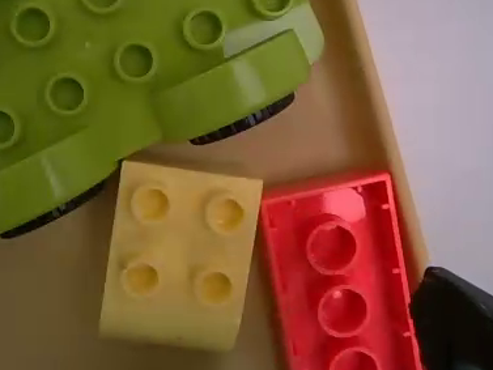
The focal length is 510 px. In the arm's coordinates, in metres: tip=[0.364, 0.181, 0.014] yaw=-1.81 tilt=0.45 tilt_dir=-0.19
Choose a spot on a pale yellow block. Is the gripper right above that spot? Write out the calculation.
Pale yellow block: at (181, 255)
Spot straight below the gripper: (178, 262)
Gap right in the image ≈ 0.001 m
Gap up in the image ≈ 0.001 m
Image right, in the arm's axes = (cos(yaw), sin(yaw)) = (cos(-1.81), sin(-1.81)) = (-0.237, -0.972)
Image up, in the arm's axes = (-sin(yaw), cos(yaw)) = (0.972, -0.237)
Move = gap right × image right + gap up × image up = 0.001 × (-0.237, -0.972) + 0.001 × (0.972, -0.237) = (0.001, -0.001) m
New position = tip + move = (0.364, 0.181) + (0.001, -0.001) = (0.365, 0.180) m
Length of the move = √(0.001² + (-0.001)²) = 0.001 m
Lined up (within 0.02 m)? 0.001 < 0.02, so yes
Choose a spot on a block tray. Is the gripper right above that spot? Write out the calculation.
Block tray: at (18, 306)
Spot straight below the gripper: (178, 262)
Gap right in the image ≈ -0.042 m
Gap up in the image ≈ -0.017 m
Image right, in the arm's axes = (cos(yaw), sin(yaw)) = (cos(-1.81), sin(-1.81)) = (-0.237, -0.972)
Image up, in the arm's axes = (-sin(yaw), cos(yaw)) = (0.972, -0.237)
Move = gap right × image right + gap up × image up = -0.042 × (-0.237, -0.972) + (-0.017) × (0.972, -0.237) = (-0.007, 0.045) m
New position = tip + move = (0.364, 0.181) + (-0.007, 0.045) = (0.357, 0.226) m
Length of the move = √((-0.007)² + 0.045²) = 0.046 m
Lined up (within 0.02 m)? 0.046 ≥ 0.02, so no
